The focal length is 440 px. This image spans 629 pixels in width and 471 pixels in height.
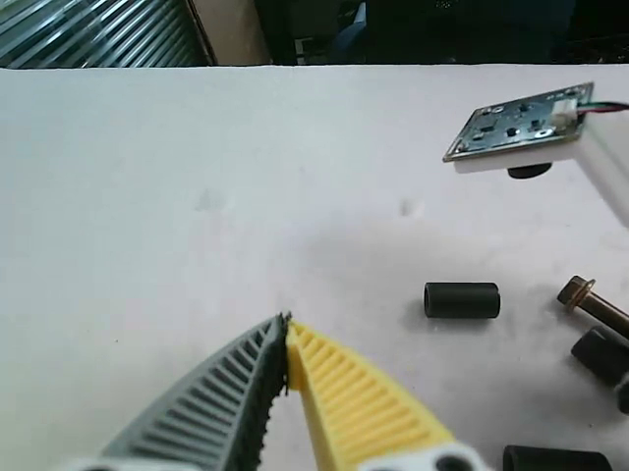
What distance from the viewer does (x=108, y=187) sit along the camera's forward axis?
0.36m

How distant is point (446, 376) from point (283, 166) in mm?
200

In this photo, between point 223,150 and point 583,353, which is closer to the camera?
point 583,353

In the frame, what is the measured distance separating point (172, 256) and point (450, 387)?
190 mm

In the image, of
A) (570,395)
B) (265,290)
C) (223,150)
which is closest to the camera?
(570,395)

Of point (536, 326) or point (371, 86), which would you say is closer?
point (536, 326)

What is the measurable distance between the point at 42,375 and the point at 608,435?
0.28m

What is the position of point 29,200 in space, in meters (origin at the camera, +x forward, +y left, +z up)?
(0.358, 0.230, 0.030)

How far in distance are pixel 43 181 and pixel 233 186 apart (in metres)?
0.17

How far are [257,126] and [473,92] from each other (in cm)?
18.8

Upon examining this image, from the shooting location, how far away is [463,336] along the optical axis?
0.753 ft

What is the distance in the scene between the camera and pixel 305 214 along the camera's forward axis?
12.14 inches

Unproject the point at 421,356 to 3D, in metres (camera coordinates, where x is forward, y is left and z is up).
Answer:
(0.226, -0.054, -0.060)

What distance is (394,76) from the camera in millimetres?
417

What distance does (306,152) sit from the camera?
35.4 cm

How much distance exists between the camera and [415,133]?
0.35m

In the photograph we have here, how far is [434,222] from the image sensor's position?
0.29 metres

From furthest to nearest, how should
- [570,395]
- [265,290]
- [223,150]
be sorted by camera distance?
1. [223,150]
2. [265,290]
3. [570,395]

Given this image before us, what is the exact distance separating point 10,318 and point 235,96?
0.27 metres

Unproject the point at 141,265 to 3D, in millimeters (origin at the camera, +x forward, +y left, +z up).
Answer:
(295, 116, -18)

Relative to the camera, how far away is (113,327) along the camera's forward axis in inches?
10.40

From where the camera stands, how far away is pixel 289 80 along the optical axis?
43.4 centimetres

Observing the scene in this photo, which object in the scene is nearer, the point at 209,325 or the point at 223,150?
the point at 209,325
